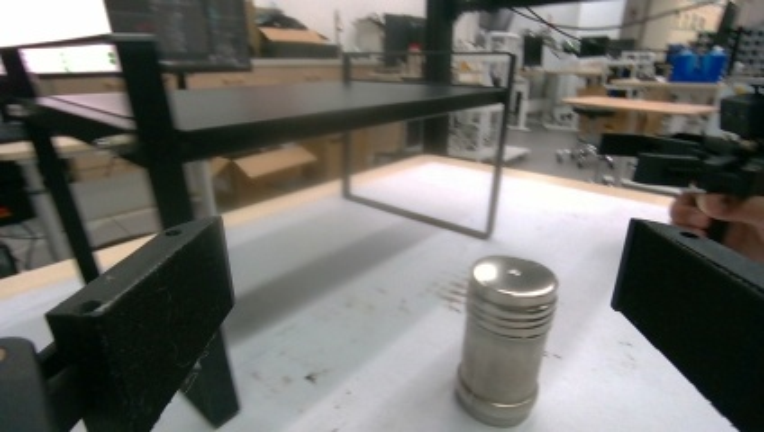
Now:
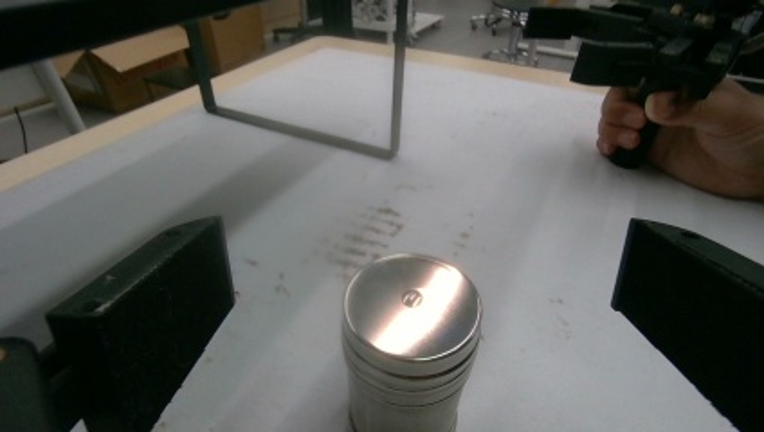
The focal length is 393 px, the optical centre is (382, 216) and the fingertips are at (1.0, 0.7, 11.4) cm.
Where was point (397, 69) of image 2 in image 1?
[495, 177]
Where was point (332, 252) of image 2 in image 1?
[440, 291]
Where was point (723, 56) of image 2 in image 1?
[757, 167]
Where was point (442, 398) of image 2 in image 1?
[531, 335]
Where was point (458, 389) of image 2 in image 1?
[541, 334]
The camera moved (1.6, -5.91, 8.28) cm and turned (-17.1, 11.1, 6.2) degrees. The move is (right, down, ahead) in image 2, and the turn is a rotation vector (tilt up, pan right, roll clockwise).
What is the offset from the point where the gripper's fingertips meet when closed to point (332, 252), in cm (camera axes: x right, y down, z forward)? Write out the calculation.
In image 1: (440, 291)
Lens distortion: small
Without the rotation = (440, 291) rotated by (17.1, -11.1, -6.2) degrees = (364, 170)
Parallax in y = 170 − 252 = -82 px
Pixels from centre = 170 − 216 = -46 px
Depth = (focal length × move down − pixels from centre × move ahead) ÷ parallax = (393 × (-5.91) − (-46) × 8.28) ÷ (-82) = (-2322.63 − (-380.88)) ÷ (-82) = -1941.75 ÷ (-82) = 23.7 cm
Right of the camera = (x − centre x) × depth ÷ focal length = (332 − 382) × 23.7 ÷ 393 = -3.0 cm
Down from the camera = (y − centre y) × depth ÷ focal length = (252 − 216) × 23.7 ÷ 393 = 2.2 cm
From the fingertips = (right, down, depth) − fingertips = (-3.0, 2.2, 23.7) − (1.0, 0.7, 11.4) = (-4.0, 1.5, 12.3) cm
If I closed now, would that point be between the fingertips? no
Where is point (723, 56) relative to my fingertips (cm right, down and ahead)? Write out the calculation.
In image 1: (757, 167)
Lens distortion: small
Without the rotation = (757, 167) rotated by (17.1, -11.1, -6.2) degrees = (646, 21)
Parallax in x = 646 − 723 = -77 px
Pixels from centre = 646 − 382 = 264 px
Depth = (focal length × move right − pixels from centre × move ahead) ÷ parallax = (393 × 1.6 − 264 × 8.28) ÷ (-77) = (628.8 − 2185.92) ÷ (-77) = -1557.12 ÷ (-77) = 20.2 cm
Right of the camera ≈ 17.7 cm
Down from the camera ≈ -8.4 cm
From the fingertips = (right, down, depth) − fingertips = (17.7, -8.4, 20.2) − (1.0, 0.7, 11.4) = (16.7, -9.1, 8.8) cm
If I closed now, would that point be between the fingertips? no
